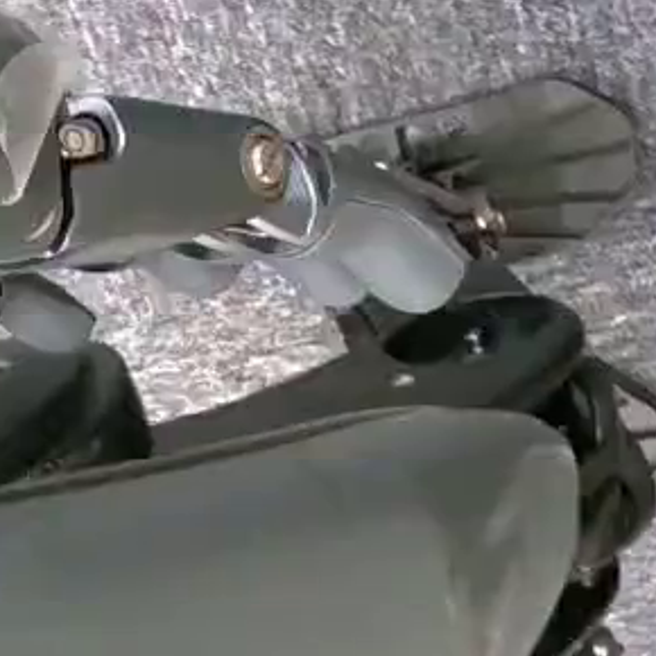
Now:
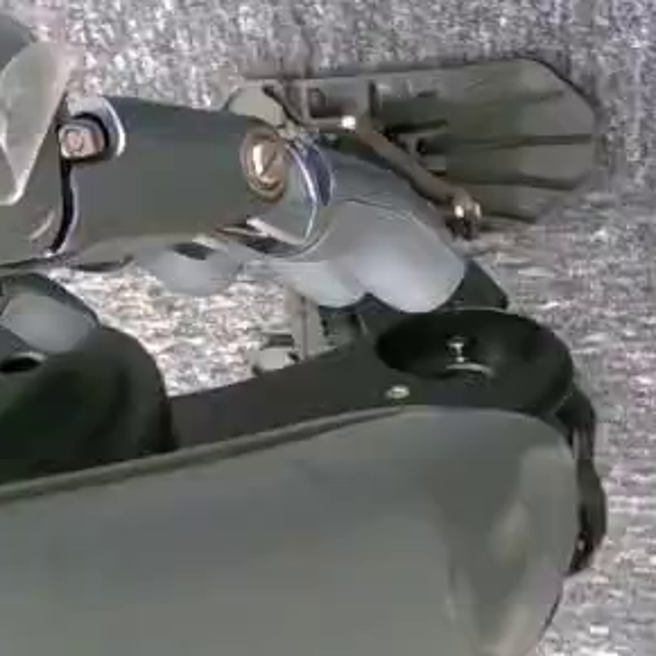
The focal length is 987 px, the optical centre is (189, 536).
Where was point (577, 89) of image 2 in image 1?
[608, 100]
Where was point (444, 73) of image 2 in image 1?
[470, 107]
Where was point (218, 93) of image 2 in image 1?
hidden
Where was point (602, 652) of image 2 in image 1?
out of view
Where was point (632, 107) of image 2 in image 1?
out of view
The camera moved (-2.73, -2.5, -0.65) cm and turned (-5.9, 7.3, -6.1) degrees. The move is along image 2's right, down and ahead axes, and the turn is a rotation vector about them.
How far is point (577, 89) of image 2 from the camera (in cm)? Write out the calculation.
In image 1: (608, 100)
Lens distortion: small
With the camera's turn undone = (608, 100) rotated by (5.9, -7.3, 6.1) degrees = (531, 39)
Shift in y = 39 - 89 = -50 px
Pixels from centre = 39 - 536 = -497 px
Depth = (focal length * move down - pixels from centre * move ahead) / shift = (987 * (-2.5) - (-497) * (-0.65)) / (-50) = (-2467.5 - 323.05) / (-50) = -2790.55 / (-50) = 55.8 cm
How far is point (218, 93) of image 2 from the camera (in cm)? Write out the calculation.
In image 1: hidden, so can't triangulate
Depth ~ 64.9 cm
